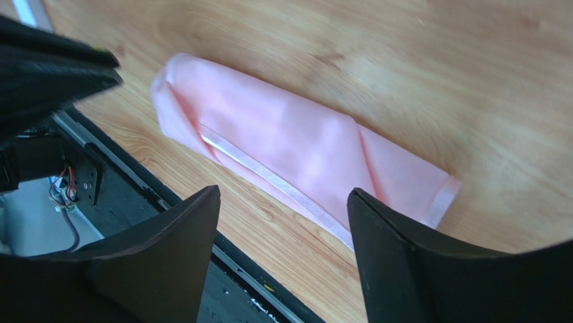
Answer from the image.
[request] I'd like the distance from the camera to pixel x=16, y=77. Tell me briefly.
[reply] Seen from the camera, pixel x=16, y=77 lies at a depth of 5.5 inches.
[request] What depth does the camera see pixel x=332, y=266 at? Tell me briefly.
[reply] The distance between the lens and pixel x=332, y=266 is 9.6 inches.
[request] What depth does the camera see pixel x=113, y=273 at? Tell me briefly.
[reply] The distance from the camera to pixel x=113, y=273 is 2.4 inches.
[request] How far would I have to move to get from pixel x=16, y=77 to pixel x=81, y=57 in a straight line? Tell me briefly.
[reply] The distance separating pixel x=16, y=77 and pixel x=81, y=57 is roughly 1.3 inches.
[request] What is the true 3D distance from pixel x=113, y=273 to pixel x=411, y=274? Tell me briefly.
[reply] Measured point to point, pixel x=113, y=273 and pixel x=411, y=274 are 2.8 inches apart.
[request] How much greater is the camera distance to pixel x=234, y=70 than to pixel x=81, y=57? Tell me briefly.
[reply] The difference in camera distance, pixel x=234, y=70 minus pixel x=81, y=57, is 3.2 inches.
